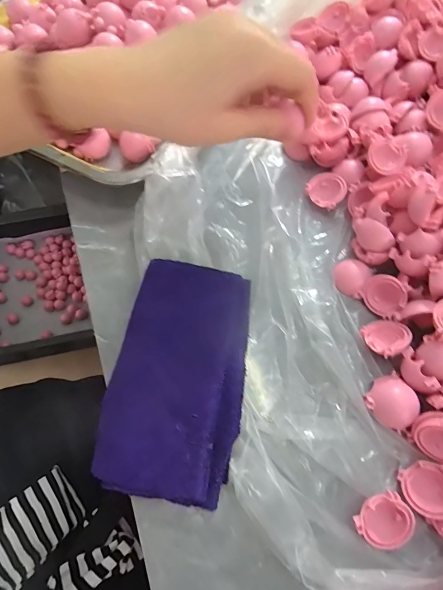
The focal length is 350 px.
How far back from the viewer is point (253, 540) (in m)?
0.203

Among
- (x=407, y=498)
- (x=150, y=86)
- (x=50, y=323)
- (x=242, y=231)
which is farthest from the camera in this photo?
(x=50, y=323)

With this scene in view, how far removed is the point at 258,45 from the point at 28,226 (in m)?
1.064

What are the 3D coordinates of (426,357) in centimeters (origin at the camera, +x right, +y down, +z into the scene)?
(13.3, 4.0, 22.4)

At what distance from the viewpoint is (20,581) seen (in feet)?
0.861

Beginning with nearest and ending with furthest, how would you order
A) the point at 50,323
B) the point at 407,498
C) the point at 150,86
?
the point at 150,86
the point at 407,498
the point at 50,323

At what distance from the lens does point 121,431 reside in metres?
0.220

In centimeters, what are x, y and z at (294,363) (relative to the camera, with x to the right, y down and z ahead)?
(5.1, 4.8, 24.3)

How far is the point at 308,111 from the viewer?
227 millimetres

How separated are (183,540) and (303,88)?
0.918 feet

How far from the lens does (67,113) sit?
7.77 inches

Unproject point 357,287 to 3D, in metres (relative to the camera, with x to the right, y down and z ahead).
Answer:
(0.103, -0.006, 0.263)

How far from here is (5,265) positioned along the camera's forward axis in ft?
3.463

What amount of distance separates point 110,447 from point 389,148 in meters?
0.299

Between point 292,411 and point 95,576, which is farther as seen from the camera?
point 95,576

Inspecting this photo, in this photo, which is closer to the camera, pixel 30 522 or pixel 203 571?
pixel 203 571

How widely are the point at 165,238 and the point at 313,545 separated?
8.58 inches

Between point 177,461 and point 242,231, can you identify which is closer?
point 177,461

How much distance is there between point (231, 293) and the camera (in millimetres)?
244

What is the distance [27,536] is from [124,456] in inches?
6.47

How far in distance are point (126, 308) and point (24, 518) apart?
0.211 m

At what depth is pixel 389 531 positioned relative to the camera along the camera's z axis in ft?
0.657

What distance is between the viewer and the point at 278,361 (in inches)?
9.59
